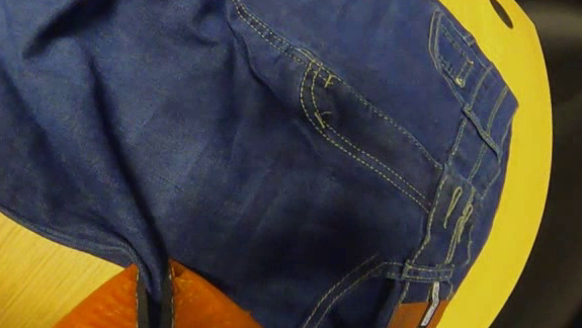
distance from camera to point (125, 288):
106mm
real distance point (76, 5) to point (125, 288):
159mm
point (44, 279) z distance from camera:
116mm
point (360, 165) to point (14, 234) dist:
188mm
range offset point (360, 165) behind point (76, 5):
63mm
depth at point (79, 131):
121mm
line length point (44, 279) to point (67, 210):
46mm
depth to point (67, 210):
120mm
